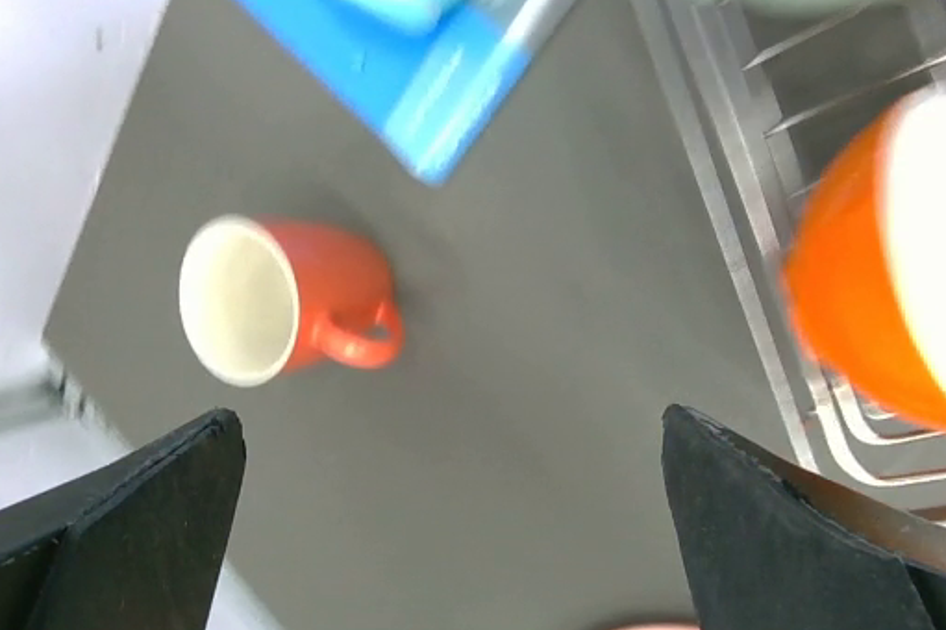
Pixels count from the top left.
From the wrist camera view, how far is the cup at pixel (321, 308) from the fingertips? My estimate: 8.7 in.
